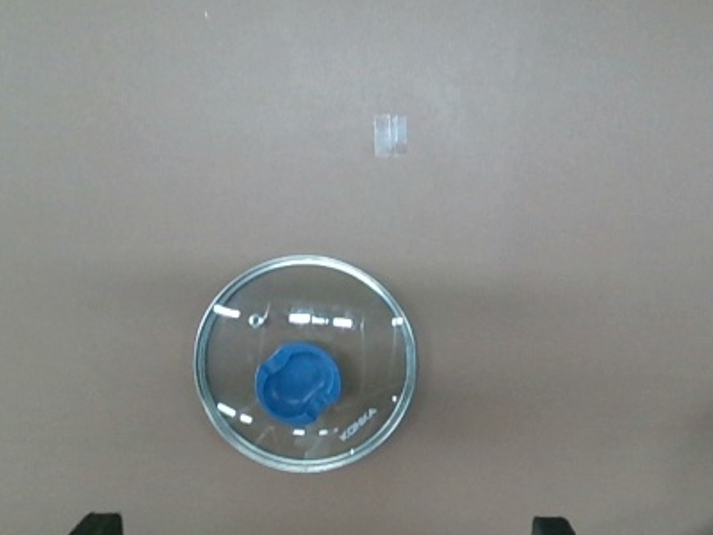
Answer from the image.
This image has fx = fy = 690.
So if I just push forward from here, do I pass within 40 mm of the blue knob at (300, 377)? No.
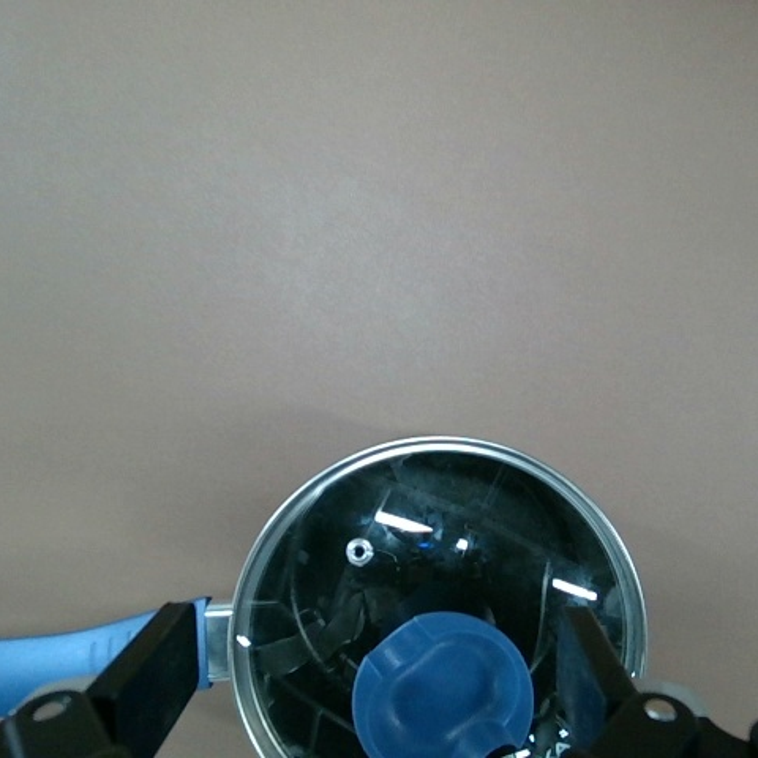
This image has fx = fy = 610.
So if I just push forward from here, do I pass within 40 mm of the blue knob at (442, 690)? No.
